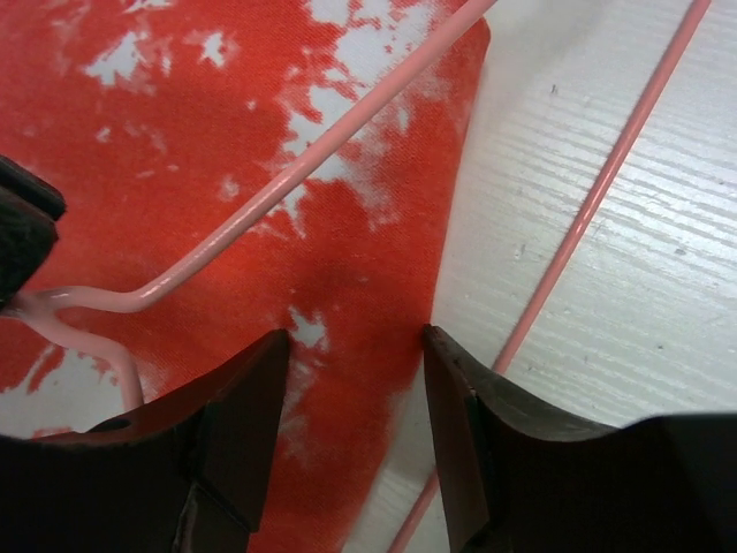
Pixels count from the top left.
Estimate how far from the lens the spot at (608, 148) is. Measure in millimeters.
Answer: 141
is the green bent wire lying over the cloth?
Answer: The bent wire over the cloth is pink, not green.
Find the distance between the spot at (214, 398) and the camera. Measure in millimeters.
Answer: 88
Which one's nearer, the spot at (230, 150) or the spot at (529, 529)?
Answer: spot at (529, 529)
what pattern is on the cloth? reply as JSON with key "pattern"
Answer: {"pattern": "blotchy, tie-dye-like"}
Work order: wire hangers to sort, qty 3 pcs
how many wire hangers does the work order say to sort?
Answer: The work order says 3 pcs.
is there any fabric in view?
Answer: Yes, there's a piece of fabric on the left side of the view.
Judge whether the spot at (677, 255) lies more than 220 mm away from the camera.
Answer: no
